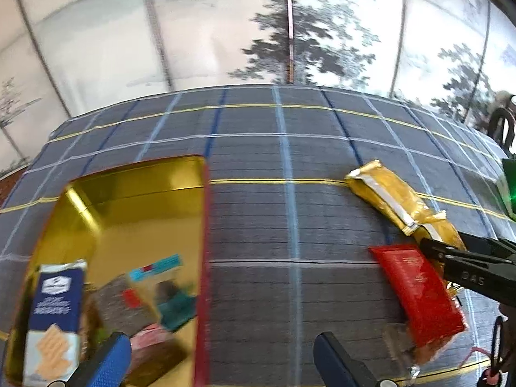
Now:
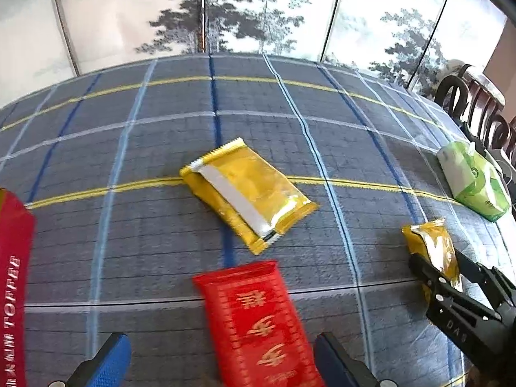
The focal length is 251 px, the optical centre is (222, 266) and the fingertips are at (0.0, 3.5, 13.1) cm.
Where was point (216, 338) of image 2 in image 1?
[398, 285]
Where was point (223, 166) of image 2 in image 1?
[375, 177]
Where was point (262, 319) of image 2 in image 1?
[422, 275]
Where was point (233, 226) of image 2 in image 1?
[390, 217]
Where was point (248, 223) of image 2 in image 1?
[398, 216]
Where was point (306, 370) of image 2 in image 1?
[455, 311]
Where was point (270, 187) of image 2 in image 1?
[406, 195]
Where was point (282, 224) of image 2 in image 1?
[417, 219]
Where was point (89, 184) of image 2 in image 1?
[264, 174]
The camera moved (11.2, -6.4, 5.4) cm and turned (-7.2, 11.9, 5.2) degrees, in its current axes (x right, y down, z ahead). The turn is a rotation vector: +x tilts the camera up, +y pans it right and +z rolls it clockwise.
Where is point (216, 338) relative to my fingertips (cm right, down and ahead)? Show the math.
Match in image 1: (398, 285)
Lens distortion: too large to triangulate
Depth by eye ~ 14.7 cm
Right of the camera = (x - centre x) * depth / focal length = (216 - 222) * 14.7 / 251 = -0.4 cm
Down from the camera = (y - centre y) * depth / focal length = (338 - 266) * 14.7 / 251 = 4.2 cm
From the fingertips = (right, down, depth) - fingertips = (-0.4, 4.2, 14.7) - (0.0, 3.5, 13.1) = (-0.4, 0.7, 1.6) cm
Would closing now pinch that exact spot? maybe
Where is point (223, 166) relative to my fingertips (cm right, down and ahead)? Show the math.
Match in image 1: (375, 177)
Lens distortion: too large to triangulate
Depth by eye ~ 19.7 cm
Right of the camera ~ 0.1 cm
Down from the camera ~ -8.3 cm
From the fingertips = (right, down, depth) - fingertips = (0.1, -8.3, 19.7) - (0.0, 3.5, 13.1) = (0.1, -11.8, 6.6) cm
Would closing now pinch that exact spot? no
